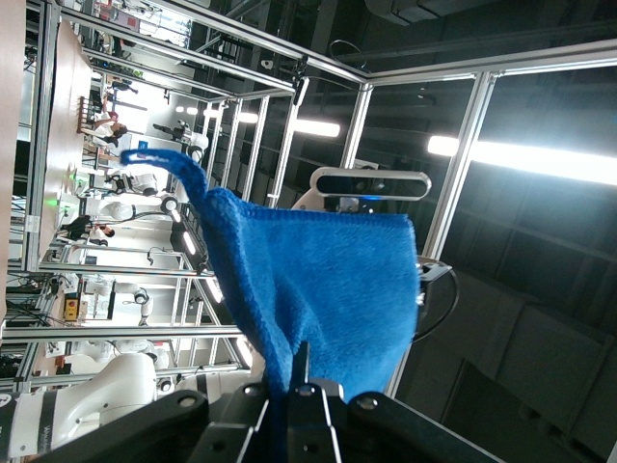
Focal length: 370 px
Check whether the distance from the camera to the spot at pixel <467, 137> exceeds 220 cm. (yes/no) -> no
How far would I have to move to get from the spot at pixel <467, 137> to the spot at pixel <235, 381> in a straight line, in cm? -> ~87.1 cm
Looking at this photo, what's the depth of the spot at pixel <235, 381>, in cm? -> ~61.1 cm
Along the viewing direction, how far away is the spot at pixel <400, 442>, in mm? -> ~94 mm
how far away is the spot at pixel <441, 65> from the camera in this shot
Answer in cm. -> ~114.4 cm
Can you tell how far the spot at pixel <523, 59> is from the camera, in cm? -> ~97.5 cm
